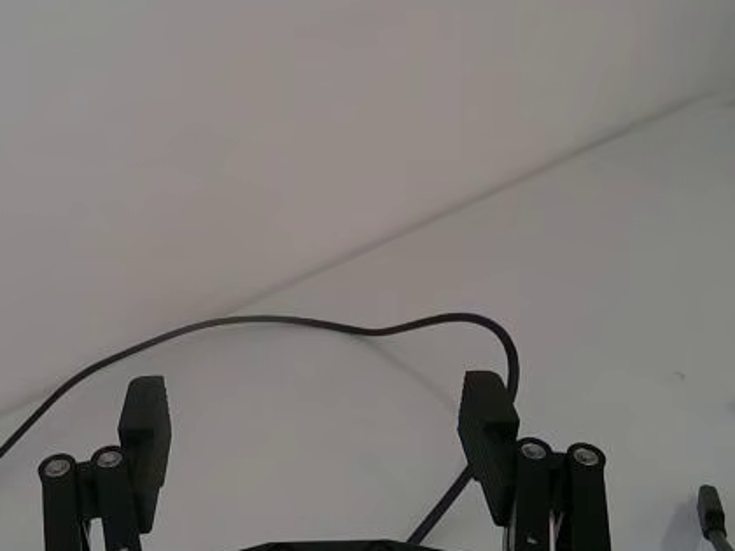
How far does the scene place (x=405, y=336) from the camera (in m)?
0.446

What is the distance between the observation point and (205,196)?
1.452 ft

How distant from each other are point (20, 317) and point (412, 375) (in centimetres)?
23.9

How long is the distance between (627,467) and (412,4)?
0.341m

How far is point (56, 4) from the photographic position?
0.355 meters

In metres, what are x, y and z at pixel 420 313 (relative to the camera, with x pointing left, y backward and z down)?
(-0.035, -0.467, 0.026)

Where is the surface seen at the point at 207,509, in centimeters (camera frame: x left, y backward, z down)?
(8.1, -33.4, 11.8)

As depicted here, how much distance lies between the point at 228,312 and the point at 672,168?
0.376 m

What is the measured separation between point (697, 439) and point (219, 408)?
252 mm

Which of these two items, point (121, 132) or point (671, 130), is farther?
point (671, 130)

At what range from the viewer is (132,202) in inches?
16.31

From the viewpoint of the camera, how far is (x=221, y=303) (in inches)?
18.93

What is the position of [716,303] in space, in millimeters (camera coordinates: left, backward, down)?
(-196, -411, 17)

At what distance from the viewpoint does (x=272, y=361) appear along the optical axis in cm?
44.4

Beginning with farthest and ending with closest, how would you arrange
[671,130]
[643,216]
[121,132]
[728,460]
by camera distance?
[671,130], [643,216], [121,132], [728,460]

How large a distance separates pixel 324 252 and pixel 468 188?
0.147m

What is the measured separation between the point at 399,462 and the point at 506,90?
13.99 inches

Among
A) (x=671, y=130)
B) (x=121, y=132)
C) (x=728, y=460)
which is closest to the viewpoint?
(x=728, y=460)

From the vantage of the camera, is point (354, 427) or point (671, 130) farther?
point (671, 130)

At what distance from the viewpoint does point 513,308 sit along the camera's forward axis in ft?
1.480

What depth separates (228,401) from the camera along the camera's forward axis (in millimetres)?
412

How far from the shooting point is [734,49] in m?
0.750

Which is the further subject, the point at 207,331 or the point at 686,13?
the point at 686,13
